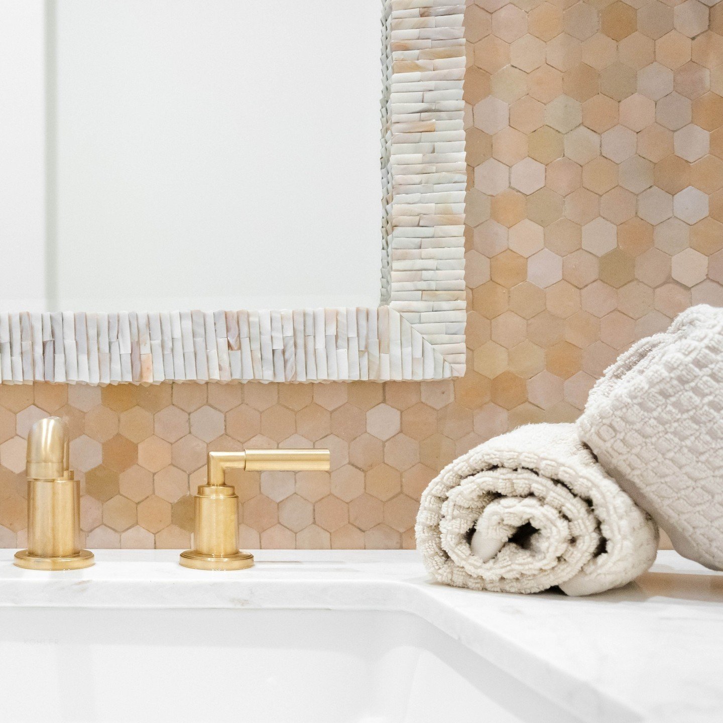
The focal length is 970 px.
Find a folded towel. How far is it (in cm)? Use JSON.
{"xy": [531, 519], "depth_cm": 57.8}
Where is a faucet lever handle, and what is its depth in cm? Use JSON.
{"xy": [266, 462], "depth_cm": 69.1}
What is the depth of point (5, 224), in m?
0.770
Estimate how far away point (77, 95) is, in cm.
76.5
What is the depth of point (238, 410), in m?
0.758
